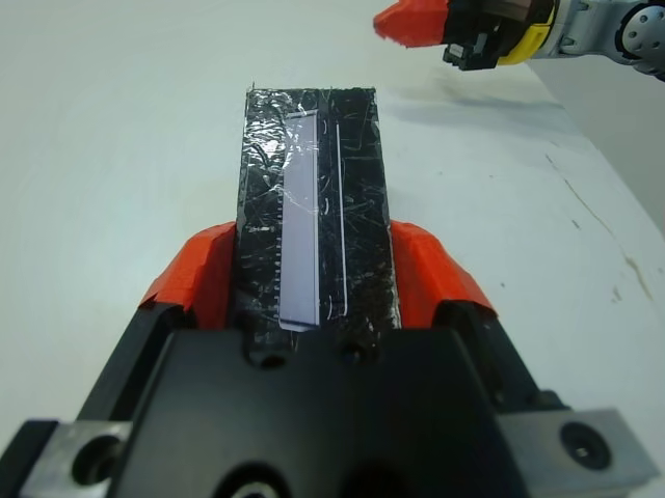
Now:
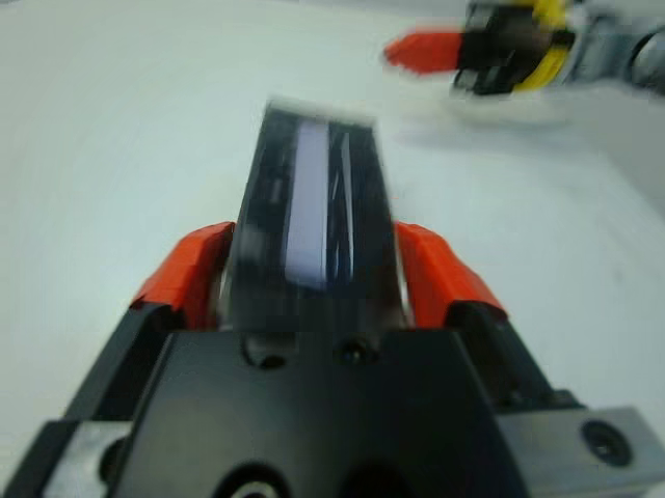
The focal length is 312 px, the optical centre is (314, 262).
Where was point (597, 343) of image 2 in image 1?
[559, 299]
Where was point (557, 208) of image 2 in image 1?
[532, 179]
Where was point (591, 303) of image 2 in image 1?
[556, 264]
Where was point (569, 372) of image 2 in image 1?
[532, 323]
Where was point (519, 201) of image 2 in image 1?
[497, 173]
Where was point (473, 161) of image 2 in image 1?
[457, 134]
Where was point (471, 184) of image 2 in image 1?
[454, 157]
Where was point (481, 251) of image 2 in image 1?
[460, 219]
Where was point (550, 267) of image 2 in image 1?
[521, 233]
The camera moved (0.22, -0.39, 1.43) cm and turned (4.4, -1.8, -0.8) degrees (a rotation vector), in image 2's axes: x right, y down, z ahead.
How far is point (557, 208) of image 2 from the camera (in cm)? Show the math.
Match in image 1: (532, 179)
Lens distortion: small
With the camera's turn undone = (532, 179) rotated by (-4.4, 1.8, 0.8) degrees = (544, 206)
Parallax in x = 544 - 557 = -13 px
Pixels from centre = 544 - 314 = 230 px
Depth = (focal length × move right - pixels from centre × move ahead) / parallax = (312 × 0.22 - 230 × 1.43) / (-13) = (68.64 - 328.9) / (-13) = -260.26 / (-13) = 20.0 cm
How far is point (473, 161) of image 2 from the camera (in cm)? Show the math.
Match in image 1: (457, 134)
Lens distortion: small
With the camera's turn undone = (457, 134) rotated by (-4.4, 1.8, 0.8) degrees = (466, 162)
Parallax in x = 466 - 473 = -7 px, too small to triangulate
Estimated depth ≈ 23.8 cm
